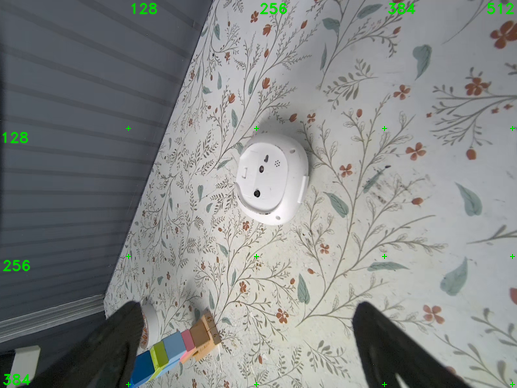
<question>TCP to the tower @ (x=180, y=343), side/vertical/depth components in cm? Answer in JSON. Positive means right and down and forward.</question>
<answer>{"right_cm": -10.4, "down_cm": 26.9, "forward_cm": 14.3}</answer>
